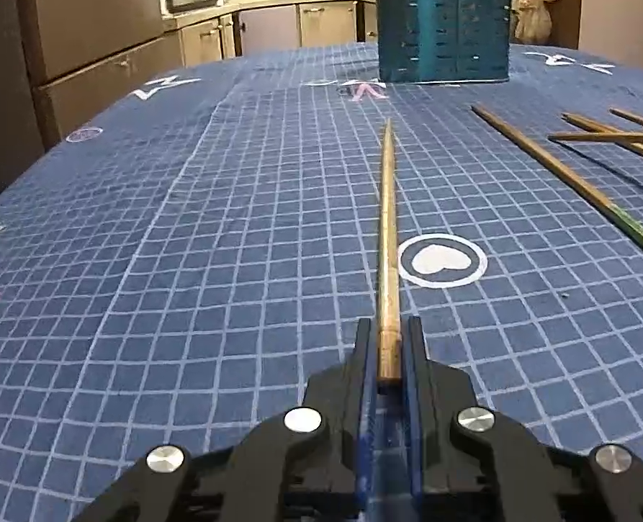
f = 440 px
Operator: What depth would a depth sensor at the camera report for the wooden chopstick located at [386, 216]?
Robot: 18.6 centimeters.
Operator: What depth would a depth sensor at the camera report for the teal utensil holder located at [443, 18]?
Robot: 37.3 centimeters.
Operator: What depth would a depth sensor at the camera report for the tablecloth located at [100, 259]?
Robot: 19.4 centimeters.
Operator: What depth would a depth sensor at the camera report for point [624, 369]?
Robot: 10.6 centimeters.
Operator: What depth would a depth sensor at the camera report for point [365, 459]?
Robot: 7.9 centimeters.
